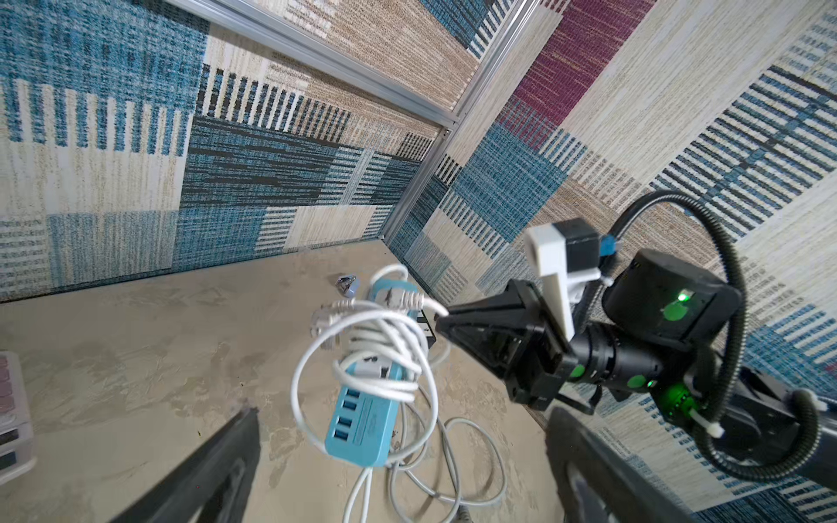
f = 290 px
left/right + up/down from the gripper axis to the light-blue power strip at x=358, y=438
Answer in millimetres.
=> left by 35; down by 131
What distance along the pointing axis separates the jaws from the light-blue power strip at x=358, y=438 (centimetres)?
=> 7.8
